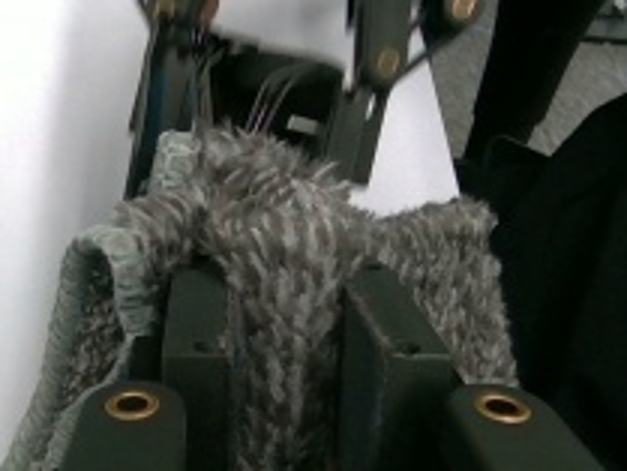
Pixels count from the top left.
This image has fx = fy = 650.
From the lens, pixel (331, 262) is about 3.8 inches away.
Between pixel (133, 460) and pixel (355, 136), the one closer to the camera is pixel (133, 460).
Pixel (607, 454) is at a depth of 12.7 inches.
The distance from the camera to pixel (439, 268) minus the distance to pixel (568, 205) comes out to -11.4 inches.
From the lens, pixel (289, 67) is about 7.0 inches away.
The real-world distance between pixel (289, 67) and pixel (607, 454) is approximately 9.9 inches.
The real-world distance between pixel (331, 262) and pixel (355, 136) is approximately 3.0 inches.
